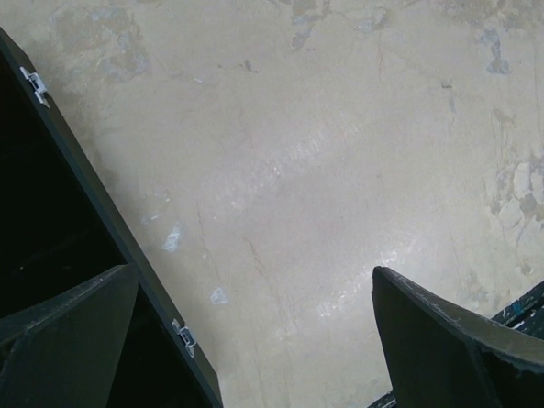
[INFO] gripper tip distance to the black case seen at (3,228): 26.7 centimetres
